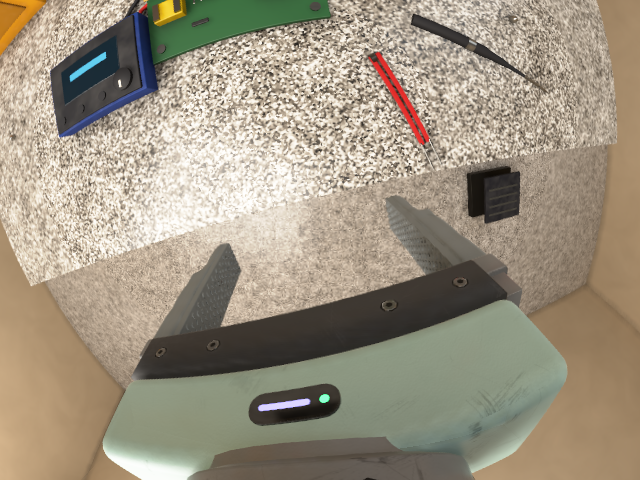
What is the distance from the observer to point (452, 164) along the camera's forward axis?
40.8cm

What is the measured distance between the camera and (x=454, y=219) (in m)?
1.235

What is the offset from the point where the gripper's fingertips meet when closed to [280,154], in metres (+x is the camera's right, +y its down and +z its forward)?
(-0.052, -0.125, 0.207)

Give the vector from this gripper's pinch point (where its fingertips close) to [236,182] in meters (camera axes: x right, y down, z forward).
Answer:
(-0.123, -0.087, 0.220)

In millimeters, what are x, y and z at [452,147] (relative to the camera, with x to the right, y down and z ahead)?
(219, -153, 396)

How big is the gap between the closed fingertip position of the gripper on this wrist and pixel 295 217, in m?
1.017

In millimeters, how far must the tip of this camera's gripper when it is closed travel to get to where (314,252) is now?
1085

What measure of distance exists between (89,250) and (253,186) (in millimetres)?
404

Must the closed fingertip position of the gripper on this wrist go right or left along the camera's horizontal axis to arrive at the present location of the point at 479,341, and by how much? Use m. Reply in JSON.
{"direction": "right", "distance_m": 0.040}

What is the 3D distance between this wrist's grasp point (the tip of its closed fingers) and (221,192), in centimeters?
28.0

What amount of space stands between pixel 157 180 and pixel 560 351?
2.191 meters

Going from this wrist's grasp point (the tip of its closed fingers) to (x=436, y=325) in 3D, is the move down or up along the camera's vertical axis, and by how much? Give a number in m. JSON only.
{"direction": "down", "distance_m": 0.022}

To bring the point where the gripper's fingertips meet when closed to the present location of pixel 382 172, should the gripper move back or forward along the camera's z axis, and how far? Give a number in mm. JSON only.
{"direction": "forward", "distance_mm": 225}

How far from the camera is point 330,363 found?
55 millimetres

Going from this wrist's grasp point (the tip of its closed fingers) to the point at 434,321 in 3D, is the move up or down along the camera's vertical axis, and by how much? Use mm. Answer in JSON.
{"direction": "down", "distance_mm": 22}

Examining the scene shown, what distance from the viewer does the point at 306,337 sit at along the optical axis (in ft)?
0.214

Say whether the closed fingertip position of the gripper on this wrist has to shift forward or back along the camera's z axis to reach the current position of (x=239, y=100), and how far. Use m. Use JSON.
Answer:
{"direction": "forward", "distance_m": 0.168}

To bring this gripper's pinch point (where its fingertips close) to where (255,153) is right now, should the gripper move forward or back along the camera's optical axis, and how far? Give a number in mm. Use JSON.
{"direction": "forward", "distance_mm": 203}

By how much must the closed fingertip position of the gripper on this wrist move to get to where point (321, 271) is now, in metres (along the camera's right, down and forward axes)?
(0.014, 0.155, 1.127)

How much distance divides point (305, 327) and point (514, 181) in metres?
1.350
